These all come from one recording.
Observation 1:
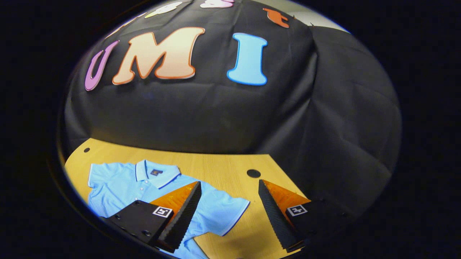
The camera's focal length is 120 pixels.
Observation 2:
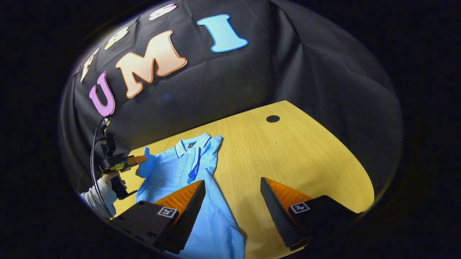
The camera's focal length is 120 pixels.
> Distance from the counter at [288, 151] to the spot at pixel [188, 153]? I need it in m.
0.342 m.
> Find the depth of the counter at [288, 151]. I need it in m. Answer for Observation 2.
0.279 m.
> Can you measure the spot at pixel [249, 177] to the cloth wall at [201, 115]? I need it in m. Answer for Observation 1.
0.307 m.
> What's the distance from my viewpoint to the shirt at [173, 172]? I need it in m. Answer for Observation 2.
0.331 m.
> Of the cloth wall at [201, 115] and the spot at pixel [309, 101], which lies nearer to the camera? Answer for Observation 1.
The cloth wall at [201, 115].
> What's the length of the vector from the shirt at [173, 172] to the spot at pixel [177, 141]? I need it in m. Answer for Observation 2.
0.217 m.
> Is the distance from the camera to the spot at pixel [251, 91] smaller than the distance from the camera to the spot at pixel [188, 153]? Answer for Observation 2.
No.
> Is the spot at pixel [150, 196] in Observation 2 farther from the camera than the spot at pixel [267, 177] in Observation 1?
No.
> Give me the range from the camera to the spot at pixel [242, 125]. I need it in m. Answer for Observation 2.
0.455 m.
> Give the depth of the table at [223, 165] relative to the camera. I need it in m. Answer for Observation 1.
0.418 m.
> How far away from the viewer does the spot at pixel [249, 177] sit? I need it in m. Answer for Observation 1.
0.367 m.
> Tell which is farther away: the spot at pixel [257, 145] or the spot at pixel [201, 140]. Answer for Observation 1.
The spot at pixel [257, 145].
